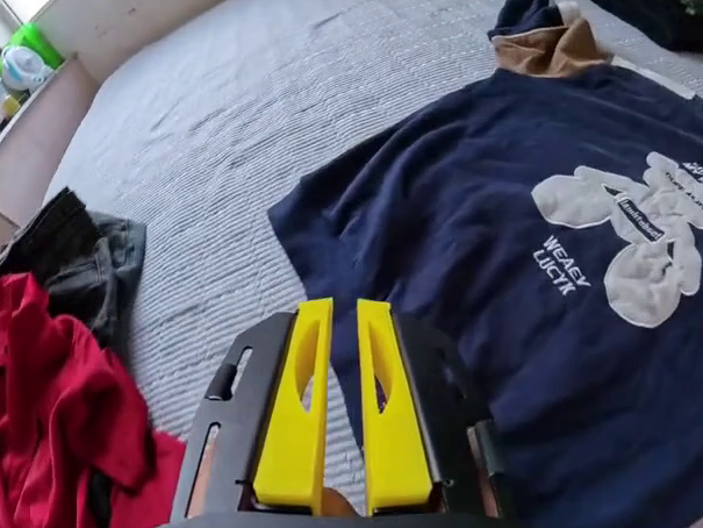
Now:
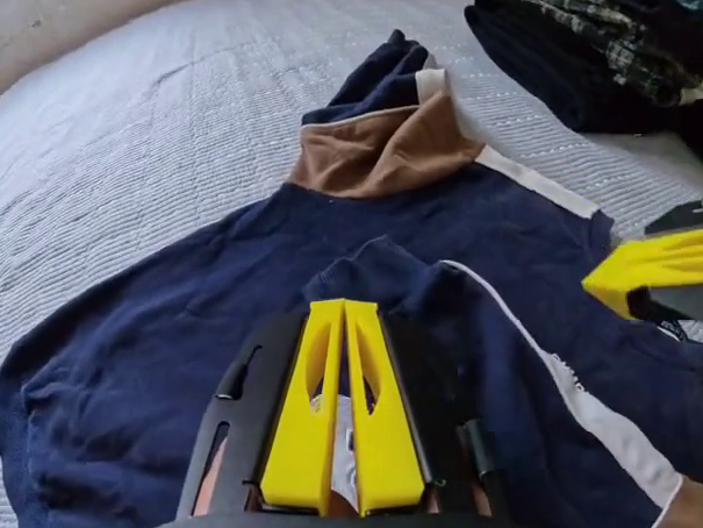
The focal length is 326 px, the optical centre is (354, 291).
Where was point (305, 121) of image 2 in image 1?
[491, 35]
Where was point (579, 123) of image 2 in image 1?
[668, 44]
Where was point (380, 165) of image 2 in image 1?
[555, 60]
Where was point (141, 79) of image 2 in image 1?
[294, 27]
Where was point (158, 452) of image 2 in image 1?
[477, 208]
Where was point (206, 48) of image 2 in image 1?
[345, 1]
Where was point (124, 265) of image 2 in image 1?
[380, 123]
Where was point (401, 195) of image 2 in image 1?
[573, 79]
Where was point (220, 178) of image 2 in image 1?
[435, 72]
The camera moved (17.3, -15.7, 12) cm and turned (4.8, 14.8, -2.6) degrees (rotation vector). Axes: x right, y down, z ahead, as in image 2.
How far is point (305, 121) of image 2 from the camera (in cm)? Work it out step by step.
In image 1: (491, 35)
Lens distortion: too large to triangulate
Depth ~ 33.9 cm
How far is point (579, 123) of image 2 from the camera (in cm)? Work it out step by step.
In image 1: (668, 44)
Lens distortion: too large to triangulate
Depth ~ 36.7 cm
